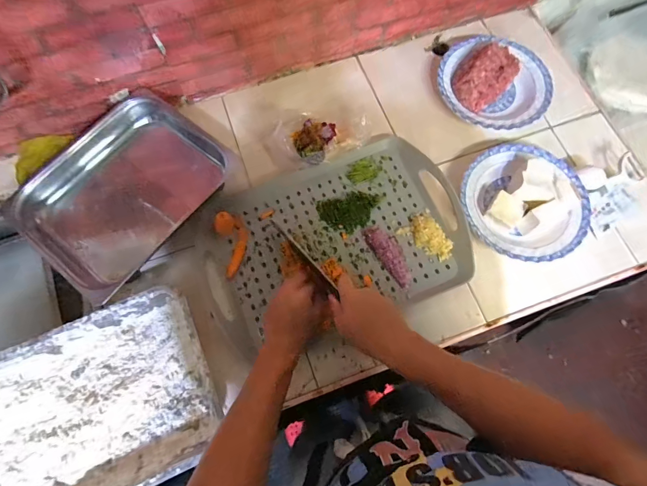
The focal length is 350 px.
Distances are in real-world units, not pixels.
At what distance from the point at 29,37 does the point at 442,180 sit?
0.680 meters

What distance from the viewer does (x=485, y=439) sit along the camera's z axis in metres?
0.392

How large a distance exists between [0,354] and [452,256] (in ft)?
2.409

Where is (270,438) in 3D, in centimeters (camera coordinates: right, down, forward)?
(-6.3, 23.2, 41.6)

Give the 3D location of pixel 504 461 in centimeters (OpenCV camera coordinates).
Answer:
(15.8, 19.1, 30.6)

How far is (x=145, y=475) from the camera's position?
48.8cm

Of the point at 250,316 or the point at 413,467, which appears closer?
the point at 413,467

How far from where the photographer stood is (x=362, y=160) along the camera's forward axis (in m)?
0.669

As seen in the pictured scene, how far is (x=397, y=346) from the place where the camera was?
1.465 feet

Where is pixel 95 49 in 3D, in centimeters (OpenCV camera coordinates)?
(-35.9, -30.4, 55.1)

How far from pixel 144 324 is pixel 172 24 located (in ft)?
1.619

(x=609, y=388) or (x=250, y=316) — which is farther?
(x=609, y=388)

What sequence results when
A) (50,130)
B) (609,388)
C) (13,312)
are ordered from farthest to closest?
(609,388), (13,312), (50,130)

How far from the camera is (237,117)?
28.00 inches

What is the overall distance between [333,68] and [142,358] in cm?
65.6

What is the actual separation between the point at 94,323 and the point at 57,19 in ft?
1.474

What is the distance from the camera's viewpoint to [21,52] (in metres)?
0.526

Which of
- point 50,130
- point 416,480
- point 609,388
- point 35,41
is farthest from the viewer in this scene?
point 609,388

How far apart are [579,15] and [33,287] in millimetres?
1349

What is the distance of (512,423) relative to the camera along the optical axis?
0.380 meters

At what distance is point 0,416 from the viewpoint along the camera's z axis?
531 mm

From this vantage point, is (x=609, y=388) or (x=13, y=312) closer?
(x=13, y=312)

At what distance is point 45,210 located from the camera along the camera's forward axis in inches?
24.16
